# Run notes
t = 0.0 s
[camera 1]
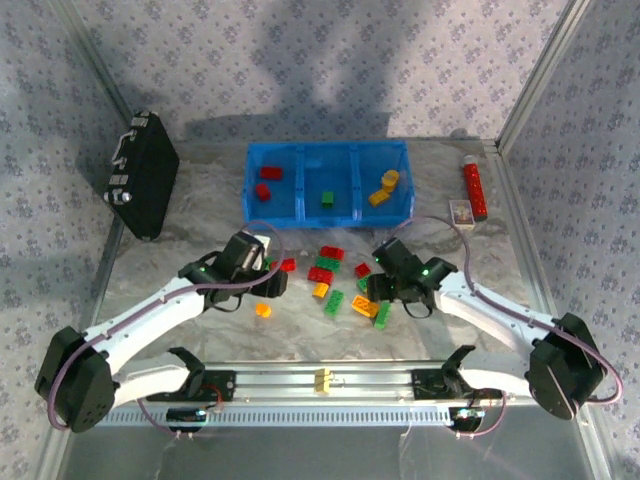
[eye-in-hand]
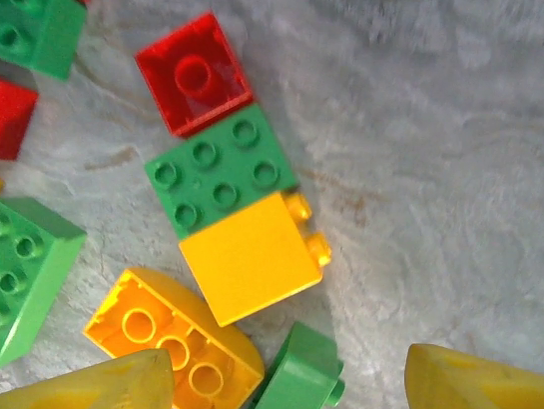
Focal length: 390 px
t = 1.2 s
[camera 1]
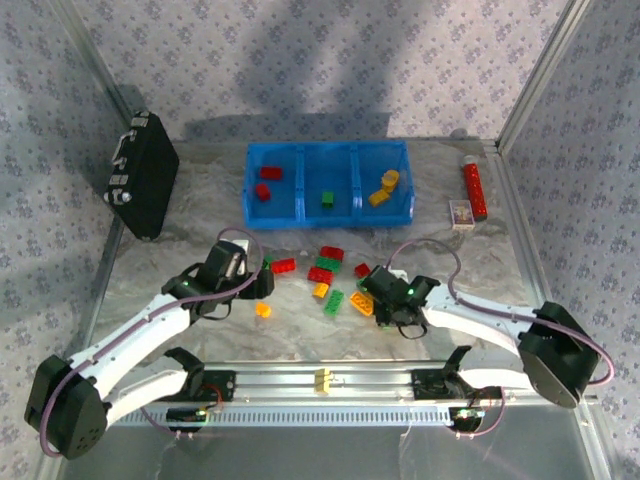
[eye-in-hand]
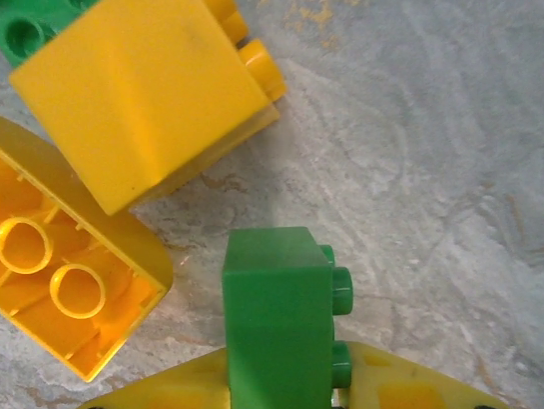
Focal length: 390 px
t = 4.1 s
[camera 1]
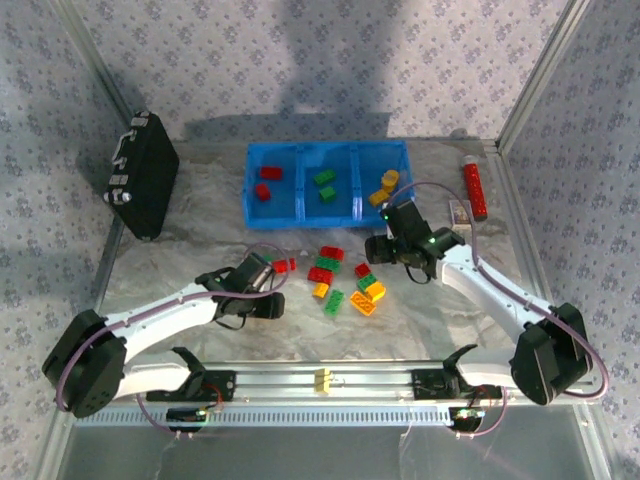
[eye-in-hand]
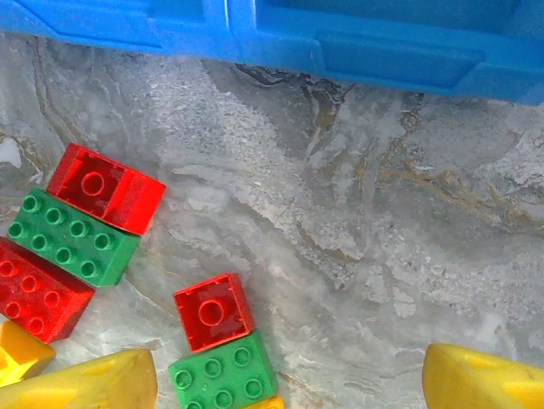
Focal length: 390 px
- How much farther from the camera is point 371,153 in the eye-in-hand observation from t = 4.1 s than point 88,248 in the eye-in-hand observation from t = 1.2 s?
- 125 mm
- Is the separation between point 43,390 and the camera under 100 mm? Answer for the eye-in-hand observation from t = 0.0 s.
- yes
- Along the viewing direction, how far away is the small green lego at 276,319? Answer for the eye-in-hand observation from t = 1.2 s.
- 69 mm
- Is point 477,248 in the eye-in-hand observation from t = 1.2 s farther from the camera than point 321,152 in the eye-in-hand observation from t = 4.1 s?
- no
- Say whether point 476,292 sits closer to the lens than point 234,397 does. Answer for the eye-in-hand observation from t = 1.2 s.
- no
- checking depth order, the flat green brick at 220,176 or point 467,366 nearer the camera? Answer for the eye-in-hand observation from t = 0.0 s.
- point 467,366
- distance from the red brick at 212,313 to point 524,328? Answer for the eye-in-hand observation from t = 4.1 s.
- 164 mm
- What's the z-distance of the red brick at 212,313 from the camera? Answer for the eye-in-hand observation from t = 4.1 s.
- 199 mm
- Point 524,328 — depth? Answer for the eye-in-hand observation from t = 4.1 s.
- 197 mm
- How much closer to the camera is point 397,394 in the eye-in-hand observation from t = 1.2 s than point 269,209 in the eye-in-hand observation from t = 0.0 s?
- 56 mm
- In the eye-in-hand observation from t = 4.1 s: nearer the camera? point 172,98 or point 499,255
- point 499,255
